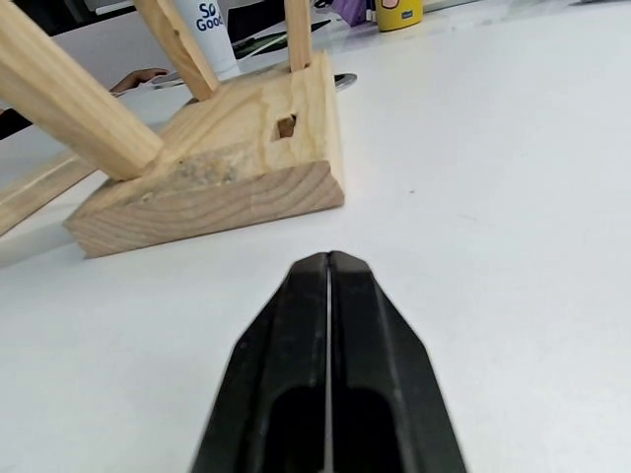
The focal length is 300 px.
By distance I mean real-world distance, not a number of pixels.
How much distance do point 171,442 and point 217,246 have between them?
3.22 inches

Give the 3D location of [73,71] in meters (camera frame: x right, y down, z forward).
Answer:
(-0.116, -0.086, 0.140)

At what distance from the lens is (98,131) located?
0.505 ft

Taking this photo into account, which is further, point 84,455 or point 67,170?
point 67,170

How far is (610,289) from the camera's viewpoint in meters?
0.091

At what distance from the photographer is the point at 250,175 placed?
137mm

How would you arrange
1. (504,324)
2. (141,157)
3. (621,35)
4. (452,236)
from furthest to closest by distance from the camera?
(621,35) → (141,157) → (452,236) → (504,324)

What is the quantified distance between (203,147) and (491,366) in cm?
17.8

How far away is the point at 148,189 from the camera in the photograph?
153 mm

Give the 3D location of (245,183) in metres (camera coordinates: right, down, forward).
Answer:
(-0.033, -0.032, 0.138)

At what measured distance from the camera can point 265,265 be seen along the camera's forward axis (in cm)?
12.5

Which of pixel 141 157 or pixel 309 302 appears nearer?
pixel 309 302

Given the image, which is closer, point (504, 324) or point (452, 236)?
point (504, 324)

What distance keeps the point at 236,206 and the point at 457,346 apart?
0.110m

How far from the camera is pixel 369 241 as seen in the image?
0.124m

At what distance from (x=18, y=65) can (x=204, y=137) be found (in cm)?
8.9

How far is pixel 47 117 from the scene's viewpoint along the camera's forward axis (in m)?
0.141

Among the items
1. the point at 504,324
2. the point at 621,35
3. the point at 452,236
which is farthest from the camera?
the point at 621,35

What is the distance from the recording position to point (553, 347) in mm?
83

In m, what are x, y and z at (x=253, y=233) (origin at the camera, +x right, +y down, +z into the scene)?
(-0.031, -0.009, 0.144)

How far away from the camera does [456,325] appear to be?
0.301 feet

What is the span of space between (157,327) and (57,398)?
0.039m
